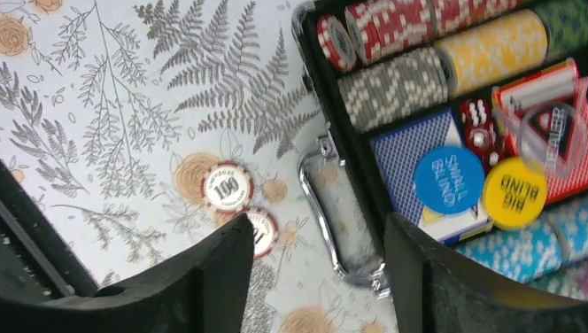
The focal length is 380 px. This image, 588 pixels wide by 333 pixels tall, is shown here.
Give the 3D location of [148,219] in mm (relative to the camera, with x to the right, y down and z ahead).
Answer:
(-112, 41, 303)

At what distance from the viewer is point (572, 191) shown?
0.271 metres

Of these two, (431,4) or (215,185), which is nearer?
(431,4)

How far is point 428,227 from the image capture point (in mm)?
272

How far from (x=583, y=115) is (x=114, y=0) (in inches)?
13.94

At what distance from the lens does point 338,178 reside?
0.300 m

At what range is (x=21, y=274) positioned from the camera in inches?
12.02

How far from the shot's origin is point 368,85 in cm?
25.1

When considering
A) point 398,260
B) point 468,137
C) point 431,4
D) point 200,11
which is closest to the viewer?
point 398,260

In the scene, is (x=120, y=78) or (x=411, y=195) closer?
(x=411, y=195)

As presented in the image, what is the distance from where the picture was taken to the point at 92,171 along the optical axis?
11.90 inches

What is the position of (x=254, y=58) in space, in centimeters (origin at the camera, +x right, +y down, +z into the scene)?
(-3.0, -8.3, 29.7)

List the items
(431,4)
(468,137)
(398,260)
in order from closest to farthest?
(398,260) → (431,4) → (468,137)

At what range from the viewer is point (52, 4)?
298 mm

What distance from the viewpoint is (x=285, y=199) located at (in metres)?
0.301

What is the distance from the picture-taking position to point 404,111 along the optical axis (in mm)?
261

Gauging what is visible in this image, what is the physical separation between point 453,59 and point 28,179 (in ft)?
1.059

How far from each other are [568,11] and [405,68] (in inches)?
4.69

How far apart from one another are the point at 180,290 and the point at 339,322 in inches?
10.05

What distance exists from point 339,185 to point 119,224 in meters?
0.173

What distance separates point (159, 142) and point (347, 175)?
0.146 m

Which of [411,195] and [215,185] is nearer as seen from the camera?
[411,195]

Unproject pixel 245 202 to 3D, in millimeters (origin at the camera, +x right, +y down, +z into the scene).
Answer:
(-37, 28, 298)
